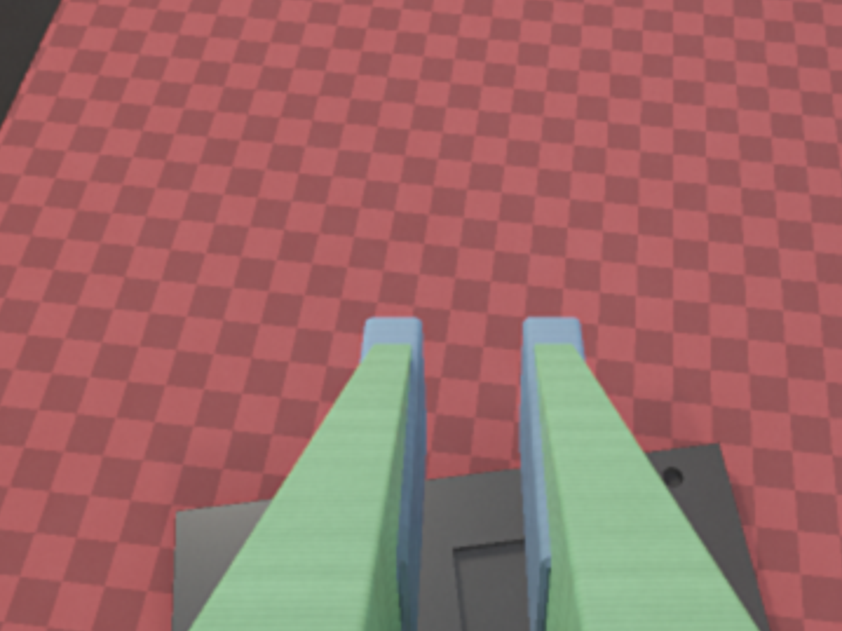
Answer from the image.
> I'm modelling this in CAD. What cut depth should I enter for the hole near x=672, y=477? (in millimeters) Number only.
6
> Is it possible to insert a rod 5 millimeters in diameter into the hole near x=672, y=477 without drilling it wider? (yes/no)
Yes.
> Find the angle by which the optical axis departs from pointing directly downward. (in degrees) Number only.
27
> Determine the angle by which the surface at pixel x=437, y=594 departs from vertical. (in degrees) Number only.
90
